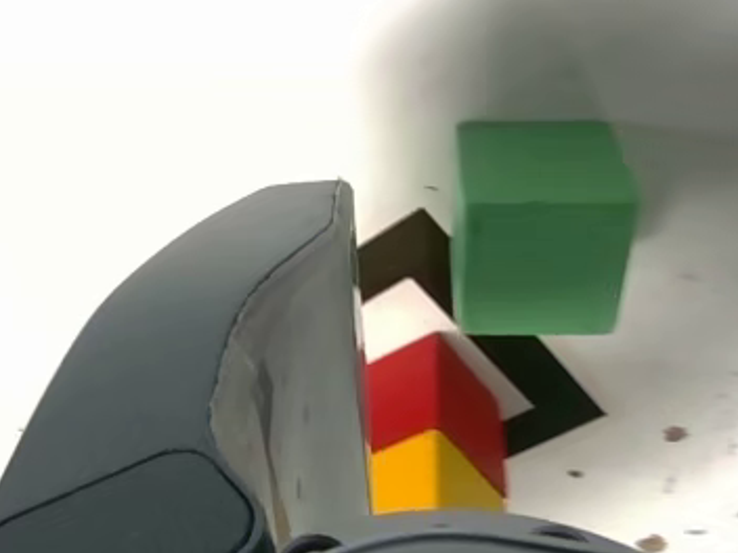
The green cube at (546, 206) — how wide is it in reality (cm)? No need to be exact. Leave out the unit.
4
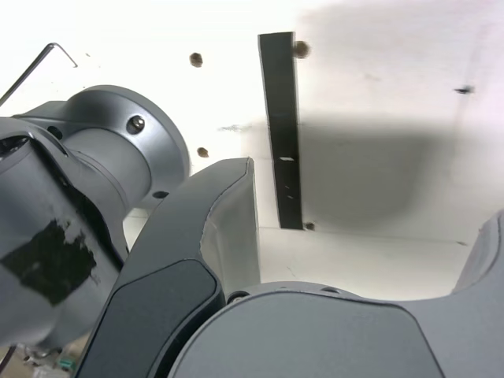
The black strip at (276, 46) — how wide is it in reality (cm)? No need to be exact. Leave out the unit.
2
